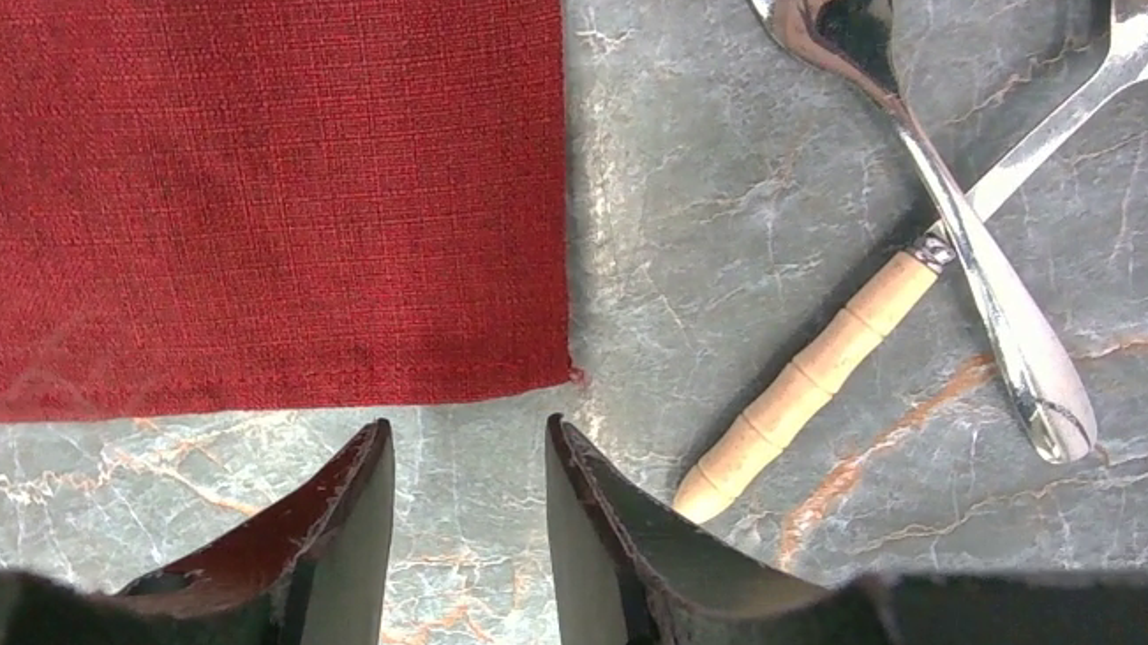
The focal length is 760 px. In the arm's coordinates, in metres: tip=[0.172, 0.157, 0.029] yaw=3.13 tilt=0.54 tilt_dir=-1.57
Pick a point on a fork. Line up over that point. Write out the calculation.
Fork: at (820, 6)
Going straight down, the gripper lands at: (471, 393)
Offset right in the picture: about 0.066 m
Offset up in the picture: about 0.080 m
Picture right, in the arm's axes = (cos(yaw), sin(yaw)) = (cos(3.13), sin(3.13)) = (-1.000, 0.012)
Picture up, in the arm's axes = (-sin(yaw), cos(yaw)) = (-0.012, -1.000)
Move = offset right * picture right + offset up * picture up = 0.066 * (-1.000, 0.012) + 0.080 * (-0.012, -1.000) = (-0.067, -0.079) m
Goal = tip + move = (0.172, 0.157) + (-0.067, -0.079) = (0.105, 0.078) m
Distance to move = sqrt((-0.067)^2 + (-0.079)^2) = 0.104 m
Lined up before moving (within 0.02 m)? 0.104 >= 0.02, so no
